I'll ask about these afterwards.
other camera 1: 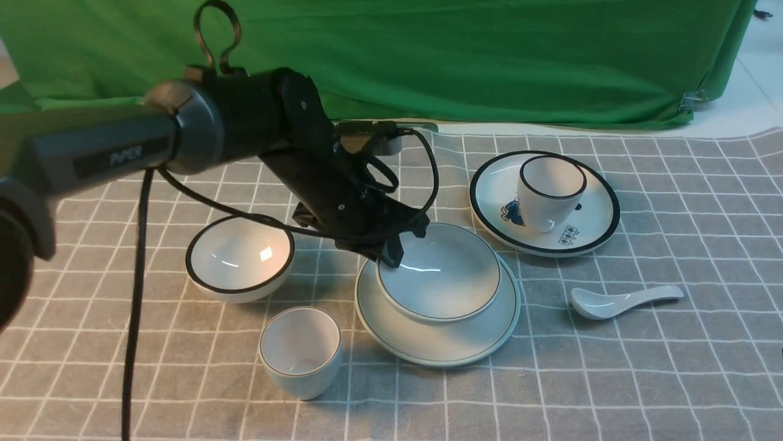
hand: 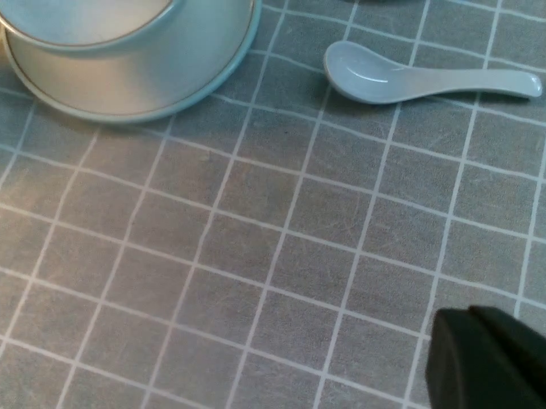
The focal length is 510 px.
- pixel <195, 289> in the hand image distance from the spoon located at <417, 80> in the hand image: 19.9 centimetres
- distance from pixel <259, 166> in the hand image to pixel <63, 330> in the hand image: 15.9 centimetres
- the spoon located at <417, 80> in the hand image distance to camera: 34.2 centimetres
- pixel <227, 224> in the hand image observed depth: 33.0 centimetres
